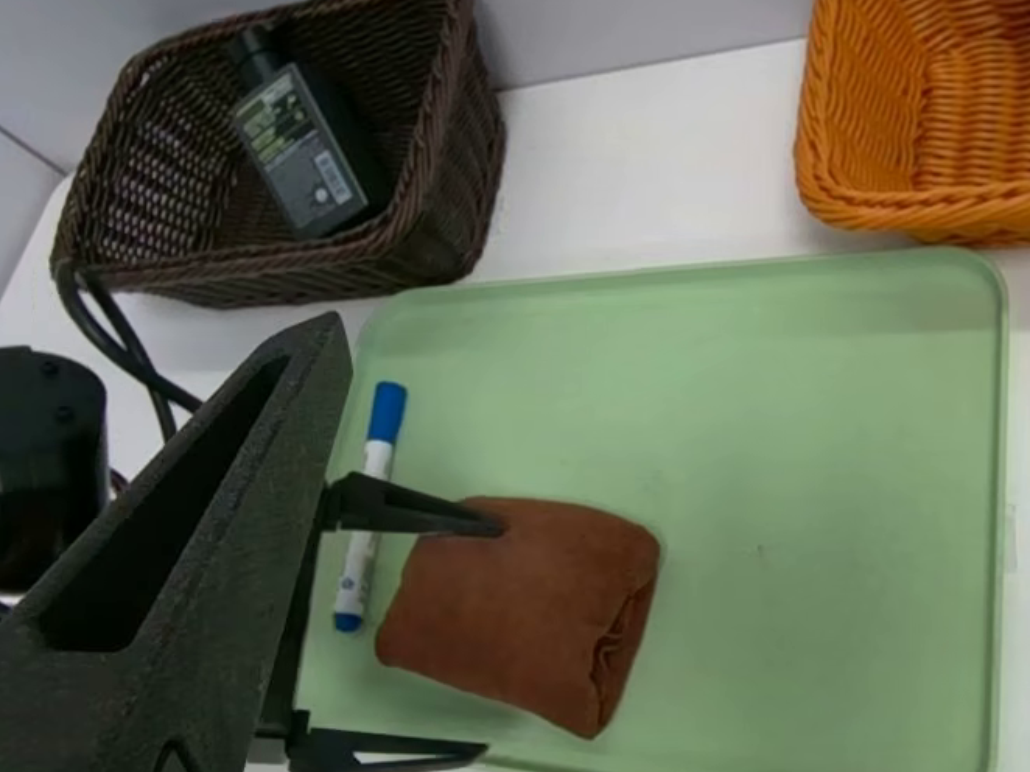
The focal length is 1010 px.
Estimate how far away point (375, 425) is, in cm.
58.3
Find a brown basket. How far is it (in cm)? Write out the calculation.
Location: (175, 228)
Endpoints: (65, 204), (498, 113)
Span in pixels = √((498 - 65)² + (204 - 113)²) = 442 px
Physical span ≈ 29.5 cm
Distance = focal length × physical span / span in pixels = 1010 × 29.5 / 442 = 67.4 cm
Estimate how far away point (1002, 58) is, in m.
0.533
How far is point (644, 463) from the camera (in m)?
0.518
